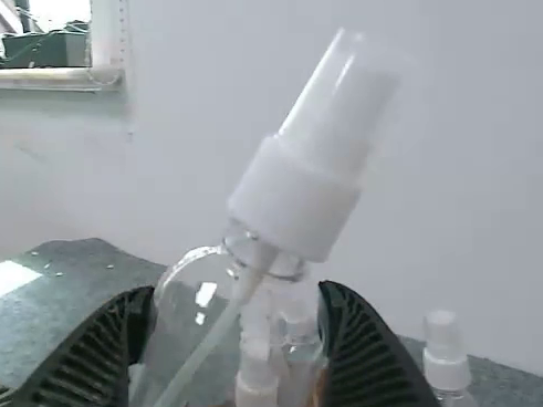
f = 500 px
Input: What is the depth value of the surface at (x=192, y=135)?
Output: Roughly 0.733 meters.
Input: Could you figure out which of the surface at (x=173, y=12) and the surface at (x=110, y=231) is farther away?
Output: The surface at (x=110, y=231) lies farther out.
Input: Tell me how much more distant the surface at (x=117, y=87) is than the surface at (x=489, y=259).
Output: Close to 0.275 meters.
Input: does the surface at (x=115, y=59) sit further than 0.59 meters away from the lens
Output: Yep.
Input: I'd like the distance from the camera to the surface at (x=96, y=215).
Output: About 0.901 meters from the camera.
